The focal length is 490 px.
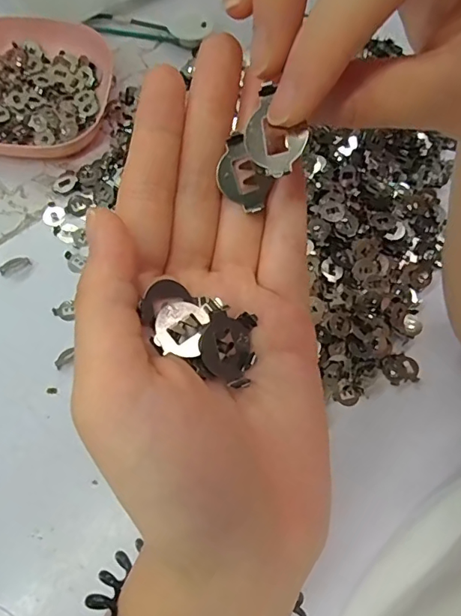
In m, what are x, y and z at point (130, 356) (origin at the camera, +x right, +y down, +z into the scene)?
(-0.024, 0.012, 0.115)

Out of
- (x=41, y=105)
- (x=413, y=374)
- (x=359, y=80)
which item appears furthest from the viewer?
(x=41, y=105)

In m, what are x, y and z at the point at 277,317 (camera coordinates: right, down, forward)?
(0.014, 0.003, 0.144)

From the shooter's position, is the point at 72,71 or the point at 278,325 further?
the point at 72,71

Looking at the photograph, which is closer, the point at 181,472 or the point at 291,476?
the point at 181,472

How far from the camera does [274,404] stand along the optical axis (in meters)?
0.14

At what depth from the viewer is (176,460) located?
10.5 centimetres

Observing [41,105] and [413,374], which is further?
[41,105]

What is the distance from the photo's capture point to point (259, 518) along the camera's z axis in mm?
116

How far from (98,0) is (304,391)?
0.46 metres

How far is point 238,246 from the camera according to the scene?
0.497 ft

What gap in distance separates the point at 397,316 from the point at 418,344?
0.086ft

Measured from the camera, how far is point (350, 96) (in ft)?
0.42

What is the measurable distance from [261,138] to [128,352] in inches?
2.58

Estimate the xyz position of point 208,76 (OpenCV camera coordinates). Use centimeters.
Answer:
(-0.6, -6.5, 14.4)

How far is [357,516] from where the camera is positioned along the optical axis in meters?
0.32

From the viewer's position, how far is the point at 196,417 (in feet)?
0.36

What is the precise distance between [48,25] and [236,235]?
0.39m

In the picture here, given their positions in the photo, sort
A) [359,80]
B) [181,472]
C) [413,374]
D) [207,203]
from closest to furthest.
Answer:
1. [181,472]
2. [359,80]
3. [207,203]
4. [413,374]

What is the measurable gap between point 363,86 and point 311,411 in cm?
8.6

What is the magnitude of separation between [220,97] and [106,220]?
51 millimetres

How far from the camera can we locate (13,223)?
383 mm

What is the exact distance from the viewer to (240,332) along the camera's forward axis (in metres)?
0.14
